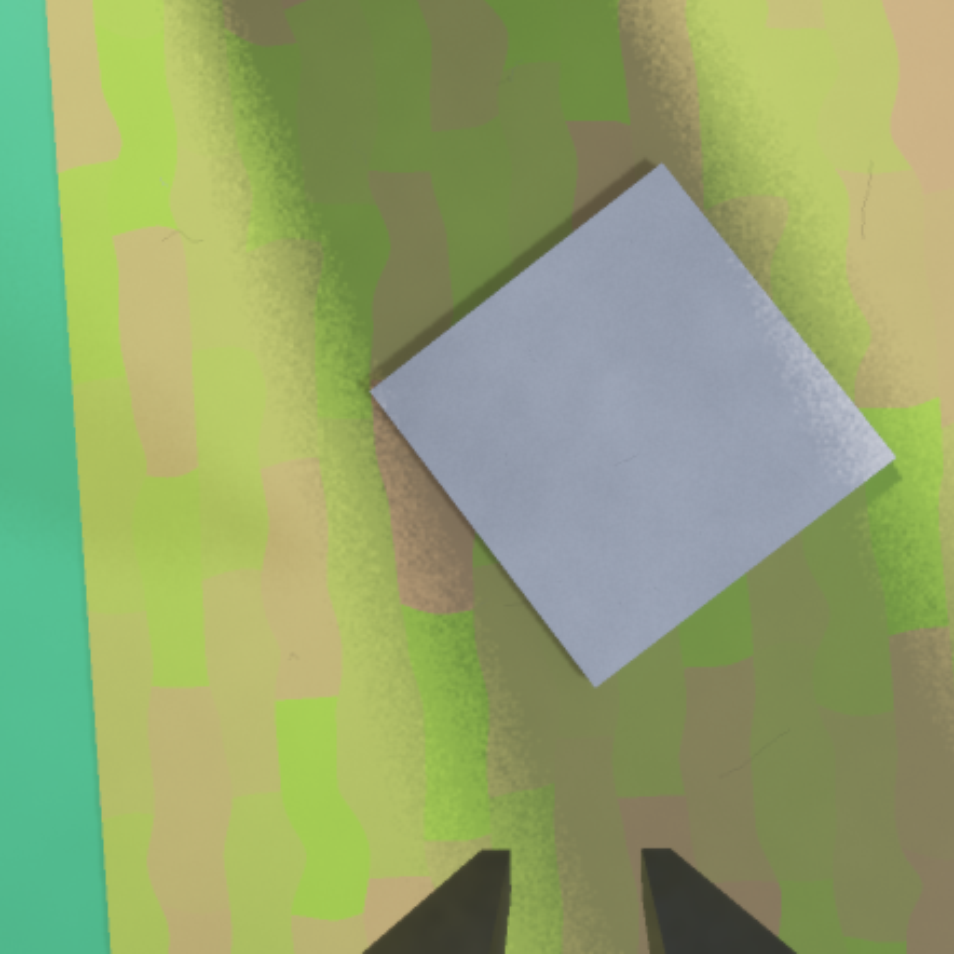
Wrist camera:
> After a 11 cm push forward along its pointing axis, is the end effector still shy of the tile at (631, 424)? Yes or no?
No
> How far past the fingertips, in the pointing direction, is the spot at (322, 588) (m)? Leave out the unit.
0.091
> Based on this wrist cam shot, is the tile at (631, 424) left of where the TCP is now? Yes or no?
No
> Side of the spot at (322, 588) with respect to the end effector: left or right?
left
